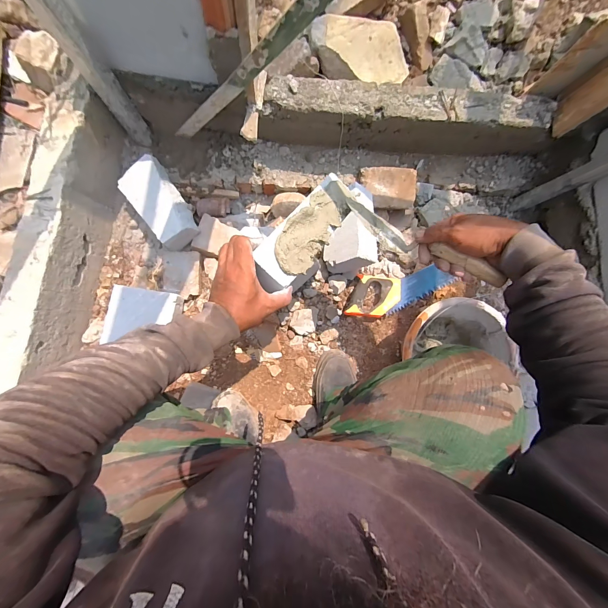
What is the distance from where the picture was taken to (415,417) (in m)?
0.329

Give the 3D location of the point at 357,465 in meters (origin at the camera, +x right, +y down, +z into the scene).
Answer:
(0.059, 0.180, 0.320)

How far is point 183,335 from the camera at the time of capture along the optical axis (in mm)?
353

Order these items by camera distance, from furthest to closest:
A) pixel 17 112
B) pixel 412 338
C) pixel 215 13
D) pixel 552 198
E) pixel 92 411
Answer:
pixel 17 112 → pixel 552 198 → pixel 412 338 → pixel 215 13 → pixel 92 411

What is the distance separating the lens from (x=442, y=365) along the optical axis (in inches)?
13.35

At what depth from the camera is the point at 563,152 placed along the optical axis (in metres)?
0.774

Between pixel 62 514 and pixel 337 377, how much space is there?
0.571 m

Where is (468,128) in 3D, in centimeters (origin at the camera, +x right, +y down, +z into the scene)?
(40.5, -43.2, 70.1)

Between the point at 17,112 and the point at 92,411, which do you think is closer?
the point at 92,411

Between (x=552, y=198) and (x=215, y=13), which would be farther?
(x=552, y=198)

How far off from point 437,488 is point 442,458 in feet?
0.169

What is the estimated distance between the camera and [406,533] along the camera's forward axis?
21.8 centimetres

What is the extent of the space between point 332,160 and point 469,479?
77.5 centimetres

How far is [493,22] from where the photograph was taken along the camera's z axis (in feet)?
2.635

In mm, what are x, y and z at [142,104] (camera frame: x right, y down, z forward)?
(-376, -466, 671)

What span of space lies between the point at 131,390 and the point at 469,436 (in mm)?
364

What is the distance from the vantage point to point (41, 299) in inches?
22.83

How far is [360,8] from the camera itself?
2.546 feet

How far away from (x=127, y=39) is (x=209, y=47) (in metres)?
0.165

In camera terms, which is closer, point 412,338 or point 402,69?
point 412,338

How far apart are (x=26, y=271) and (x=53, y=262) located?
0.045 metres

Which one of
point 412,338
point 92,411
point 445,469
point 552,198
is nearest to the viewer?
point 92,411

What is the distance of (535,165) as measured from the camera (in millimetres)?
838
